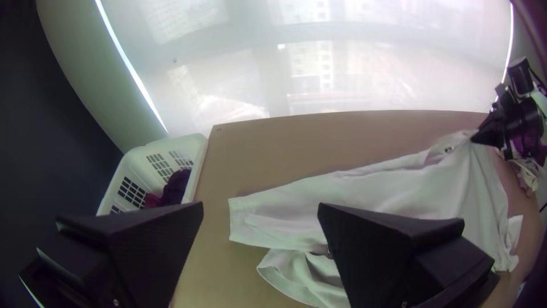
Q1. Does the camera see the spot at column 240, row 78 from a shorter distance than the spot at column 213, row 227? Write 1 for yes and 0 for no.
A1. 0

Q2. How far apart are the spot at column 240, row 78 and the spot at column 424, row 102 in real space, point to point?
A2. approx 82.2 cm

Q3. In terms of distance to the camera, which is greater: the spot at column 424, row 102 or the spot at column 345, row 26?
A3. Looks like the spot at column 424, row 102.

